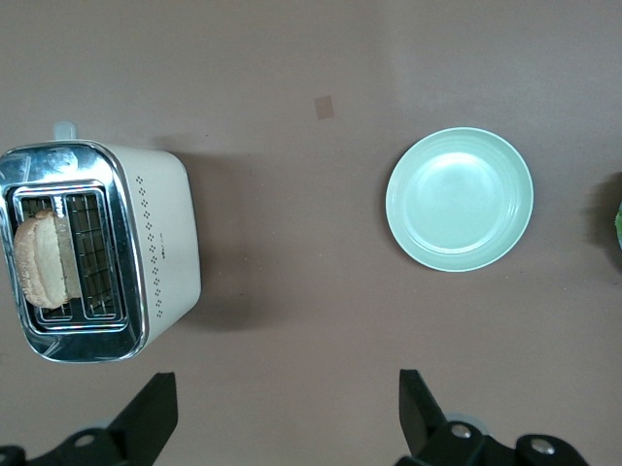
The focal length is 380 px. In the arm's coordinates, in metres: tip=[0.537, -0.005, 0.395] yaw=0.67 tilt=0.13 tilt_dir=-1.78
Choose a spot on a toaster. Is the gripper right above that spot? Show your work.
Toaster: pixel (123, 199)
Where the gripper would land: (334, 232)
Error right in the image ~ -0.210 m
Error up in the image ~ 0.065 m
Image right, in the arm's axes = (cos(yaw), sin(yaw)) = (cos(0.67), sin(0.67)) = (0.784, 0.621)
Image up, in the arm's axes = (-sin(yaw), cos(yaw)) = (-0.621, 0.784)
Move = error right * image right + error up * image up = -0.210 * (0.784, 0.621) + 0.065 * (-0.621, 0.784) = (-0.205, -0.079) m
New position = tip + move = (0.537, -0.005) + (-0.205, -0.079) = (0.332, -0.084) m
Length of the move = sqrt((-0.205)**2 + (-0.079)**2) = 0.220 m
Lined up (within 0.02 m)? 0.220 >= 0.02, so no
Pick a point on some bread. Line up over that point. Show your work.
Bread: pixel (49, 279)
Where the gripper would land: (334, 232)
Error right in the image ~ -0.285 m
Error up in the image ~ -0.014 m
Image right, in the arm's axes = (cos(yaw), sin(yaw)) = (cos(0.67), sin(0.67)) = (0.784, 0.621)
Image up, in the arm's axes = (-sin(yaw), cos(yaw)) = (-0.621, 0.784)
Move = error right * image right + error up * image up = -0.285 * (0.784, 0.621) + (-0.014) * (-0.621, 0.784) = (-0.215, -0.188) m
New position = tip + move = (0.537, -0.005) + (-0.215, -0.188) = (0.322, -0.193) m
Length of the move = sqrt((-0.215)**2 + (-0.188)**2) = 0.286 m
Lined up before the move (within 0.02 m)? 0.286 >= 0.02, so no
